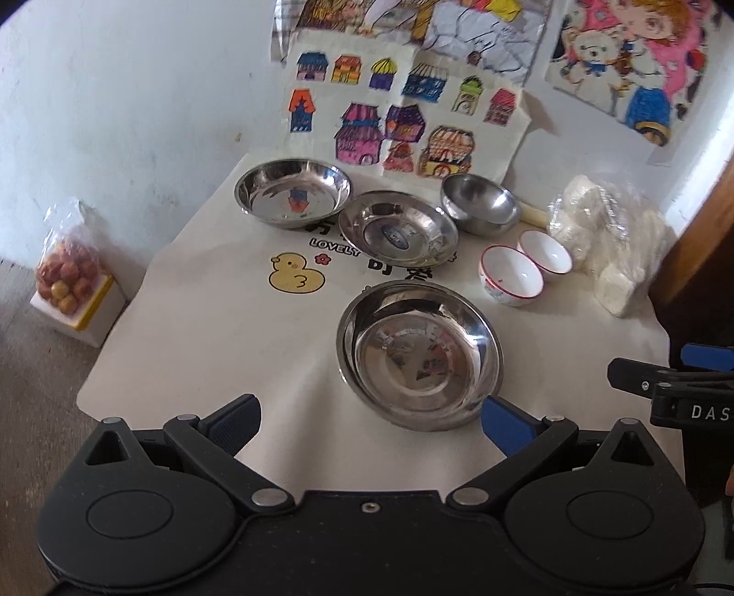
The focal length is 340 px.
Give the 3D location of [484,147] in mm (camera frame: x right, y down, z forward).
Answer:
(178, -262, 470)

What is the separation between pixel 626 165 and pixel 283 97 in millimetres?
573

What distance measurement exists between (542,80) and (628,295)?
32.9cm

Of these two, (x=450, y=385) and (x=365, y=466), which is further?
(x=450, y=385)

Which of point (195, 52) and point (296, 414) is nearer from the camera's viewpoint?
point (296, 414)

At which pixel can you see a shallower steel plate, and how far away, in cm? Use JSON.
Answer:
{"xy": [398, 228], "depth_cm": 46.7}

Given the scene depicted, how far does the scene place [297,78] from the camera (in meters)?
0.42

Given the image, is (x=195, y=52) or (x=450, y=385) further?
(x=195, y=52)

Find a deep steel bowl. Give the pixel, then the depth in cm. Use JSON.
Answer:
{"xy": [480, 203], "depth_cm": 48.3}

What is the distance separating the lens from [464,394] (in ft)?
1.05

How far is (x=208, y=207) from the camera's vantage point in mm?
447

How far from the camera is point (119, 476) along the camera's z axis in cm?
5.4

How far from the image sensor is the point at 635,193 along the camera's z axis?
371 millimetres

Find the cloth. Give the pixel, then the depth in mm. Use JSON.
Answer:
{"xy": [220, 330], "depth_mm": 337}

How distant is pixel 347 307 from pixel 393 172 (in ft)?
1.00

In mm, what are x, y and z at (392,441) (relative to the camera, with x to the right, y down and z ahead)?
(20, 114, 298)

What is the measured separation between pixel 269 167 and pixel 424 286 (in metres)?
0.30

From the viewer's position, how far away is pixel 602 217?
15.23 inches

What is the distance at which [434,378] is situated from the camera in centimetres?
33.3

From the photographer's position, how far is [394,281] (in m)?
0.37
